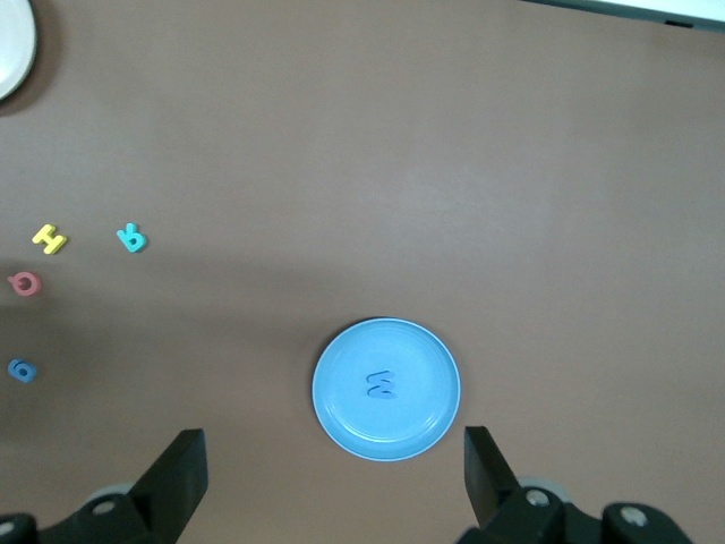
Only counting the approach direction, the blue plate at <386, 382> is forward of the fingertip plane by 423 millimeters.
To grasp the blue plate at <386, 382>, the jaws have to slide right.
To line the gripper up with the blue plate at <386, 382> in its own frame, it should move 45 millimeters to the right and 139 millimeters down.
